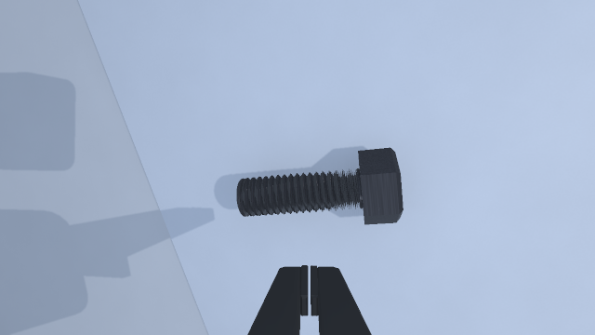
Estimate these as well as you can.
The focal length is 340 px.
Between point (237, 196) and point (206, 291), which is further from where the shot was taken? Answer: Probably point (206, 291).
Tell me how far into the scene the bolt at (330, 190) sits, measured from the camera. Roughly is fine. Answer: 16 cm from the camera.
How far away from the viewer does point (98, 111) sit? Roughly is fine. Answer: I'd say 20 cm.
